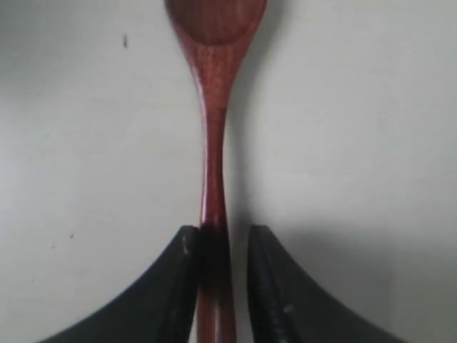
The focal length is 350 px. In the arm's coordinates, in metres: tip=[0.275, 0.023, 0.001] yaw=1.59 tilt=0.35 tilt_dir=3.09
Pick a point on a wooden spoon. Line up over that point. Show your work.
Wooden spoon: at (215, 30)
Spot straight below the gripper: (225, 248)
Offset right in the picture ≈ -0.005 m
Offset up in the picture ≈ 0.078 m
Picture right, in the arm's axes = (cos(yaw), sin(yaw)) = (cos(1.59), sin(1.59)) = (-0.019, 1.000)
Picture up, in the arm's axes = (-sin(yaw), cos(yaw)) = (-1.000, -0.019)
Move = offset right × picture right + offset up × picture up = -0.005 × (-0.019, 1.000) + 0.078 × (-1.000, -0.019) = (-0.078, -0.006) m
Goal = tip + move = (0.275, 0.023) + (-0.078, -0.006) = (0.197, 0.017) m
Length of the move = √((-0.078)² + (-0.006)²) = 0.078 m
Lined up before moving (within 0.02 m)? 0.078 ≥ 0.02, so no
